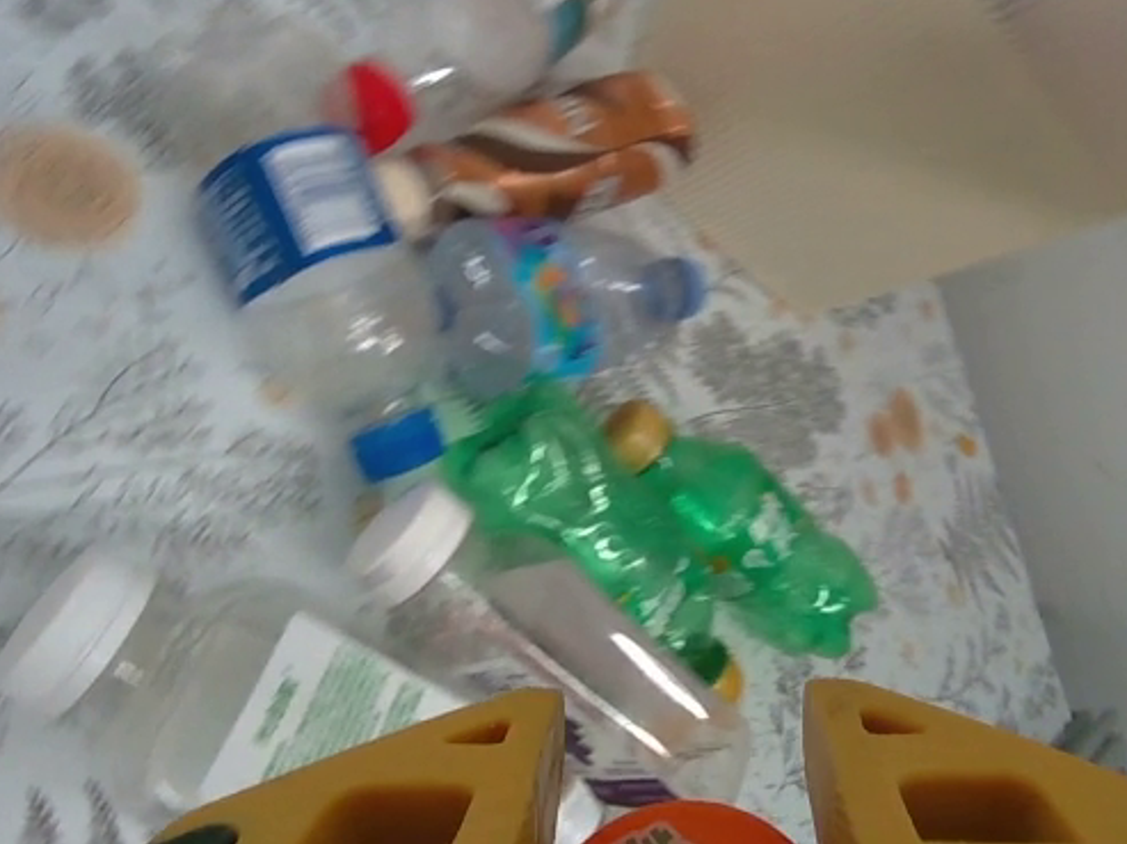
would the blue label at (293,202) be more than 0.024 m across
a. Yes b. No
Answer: a
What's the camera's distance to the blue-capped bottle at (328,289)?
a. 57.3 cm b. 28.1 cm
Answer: b
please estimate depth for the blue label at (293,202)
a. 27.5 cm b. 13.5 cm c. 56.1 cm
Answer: a
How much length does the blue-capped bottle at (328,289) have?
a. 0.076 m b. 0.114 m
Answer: b
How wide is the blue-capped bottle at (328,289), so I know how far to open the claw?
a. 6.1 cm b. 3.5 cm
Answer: a
